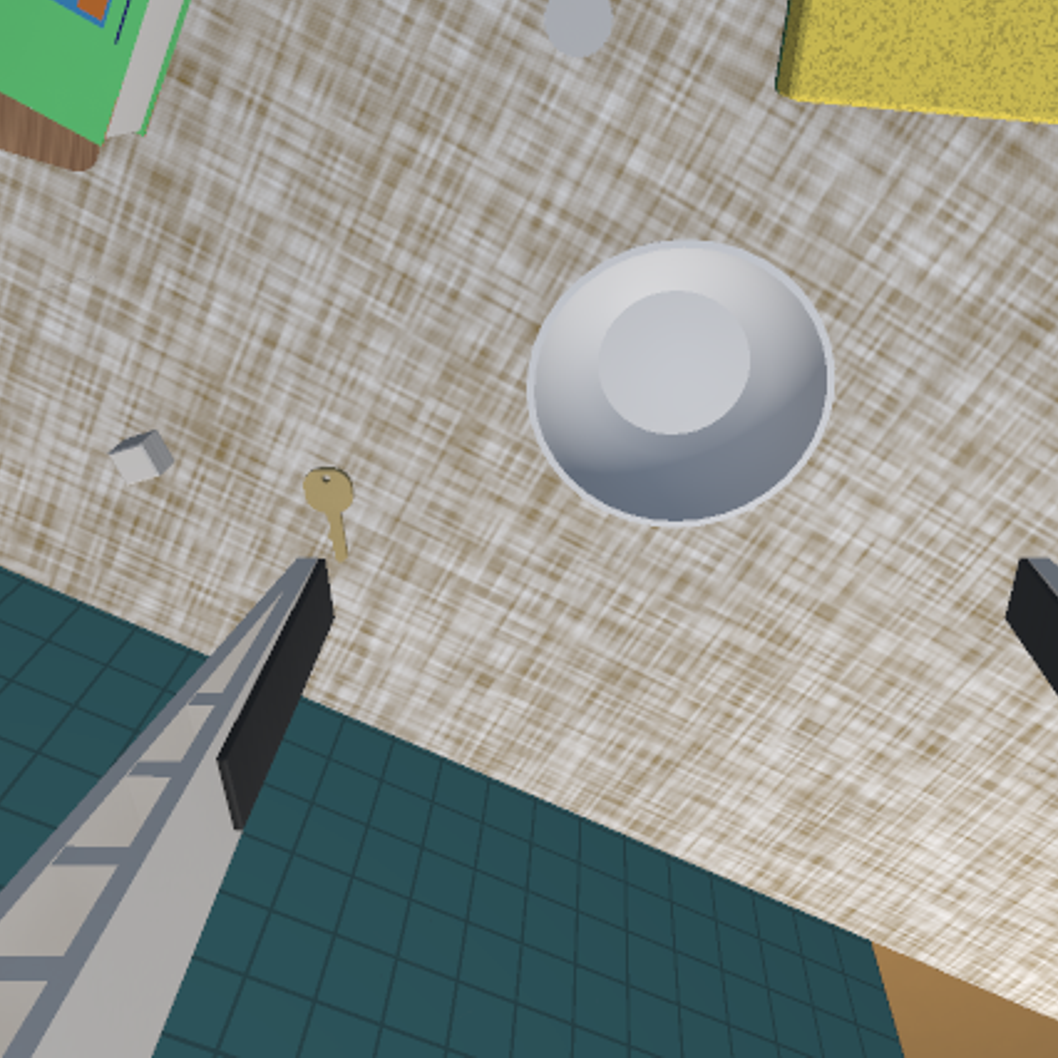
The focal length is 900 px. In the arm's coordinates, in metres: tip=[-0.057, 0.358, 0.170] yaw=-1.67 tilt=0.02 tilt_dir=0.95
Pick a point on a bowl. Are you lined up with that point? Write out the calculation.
Bowl: at (681, 383)
Spot straight below the gripper: (628, 219)
Error right in the image ~ 0.023 m
Error up in the image ~ -0.067 m
Image right, in the arm's axes = (cos(yaw), sin(yaw)) = (cos(-1.67), sin(-1.67)) = (-0.099, -0.995)
Image up, in the arm's axes = (-sin(yaw), cos(yaw)) = (0.995, -0.099)
Move = error right * image right + error up * image up = 0.023 * (-0.099, -0.995) + (-0.067) * (0.995, -0.099) = (-0.069, -0.016) m
Goal = tip + move = (-0.057, 0.358) + (-0.069, -0.016) = (-0.126, 0.342) m
Length of the move = sqrt((-0.069)**2 + (-0.016)**2) = 0.071 m
Lined up (within 0.02 m)? 0.071 >= 0.02, so no
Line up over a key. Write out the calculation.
Key: at (331, 502)
Spot straight below the gripper: (628, 219)
Error right in the image ~ -0.134 m
Error up in the image ~ -0.126 m
Image right, in the arm's axes = (cos(yaw), sin(yaw)) = (cos(-1.67), sin(-1.67)) = (-0.099, -0.995)
Image up, in the arm's axes = (-sin(yaw), cos(yaw)) = (0.995, -0.099)
Move = error right * image right + error up * image up = -0.134 * (-0.099, -0.995) + (-0.126) * (0.995, -0.099) = (-0.112, 0.146) m
Goal = tip + move = (-0.057, 0.358) + (-0.112, 0.146) = (-0.169, 0.504) m
Length of the move = sqrt((-0.112)**2 + 0.146**2) = 0.184 m
Lined up to begin with (within 0.02 m)? 0.184 >= 0.02, so no
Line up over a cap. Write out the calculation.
Cap: at (577, 18)
Spot straight below the gripper: (628, 219)
Error right in the image ~ -0.019 m
Error up in the image ~ 0.071 m
Image right, in the arm's axes = (cos(yaw), sin(yaw)) = (cos(-1.67), sin(-1.67)) = (-0.099, -0.995)
Image up, in the arm's axes = (-sin(yaw), cos(yaw)) = (0.995, -0.099)
Move = error right * image right + error up * image up = -0.019 * (-0.099, -0.995) + 0.071 * (0.995, -0.099) = (0.073, 0.012) m
Goal = tip + move = (-0.057, 0.358) + (0.073, 0.012) = (0.016, 0.370) m
Length of the move = sqrt(0.073**2 + 0.012**2) = 0.074 m
Lined up to begin with (within 0.02 m)? 0.074 >= 0.02, so no
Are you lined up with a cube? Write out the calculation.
Cube: at (142, 458)
Spot straight below the gripper: (628, 219)
Error right in the image ~ -0.209 m
Error up in the image ~ -0.098 m
Image right, in the arm's axes = (cos(yaw), sin(yaw)) = (cos(-1.67), sin(-1.67)) = (-0.099, -0.995)
Image up, in the arm's axes = (-sin(yaw), cos(yaw)) = (0.995, -0.099)
Move = error right * image right + error up * image up = -0.209 * (-0.099, -0.995) + (-0.098) * (0.995, -0.099) = (-0.077, 0.218) m
Goal = tip + move = (-0.057, 0.358) + (-0.077, 0.218) = (-0.134, 0.576) m
Length of the move = sqrt((-0.077)**2 + 0.218**2) = 0.231 m
Lined up (within 0.02 m)? 0.231 >= 0.02, so no
